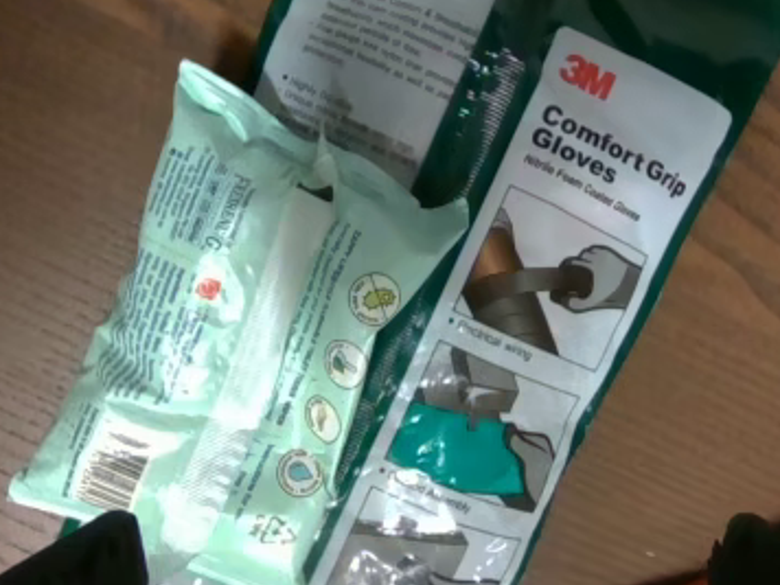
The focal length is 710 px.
Estimate the straight-line distance from the gripper tips to the barcode at 119,461. Use centimetres. Tell me briefly.

approx 11.7 centimeters

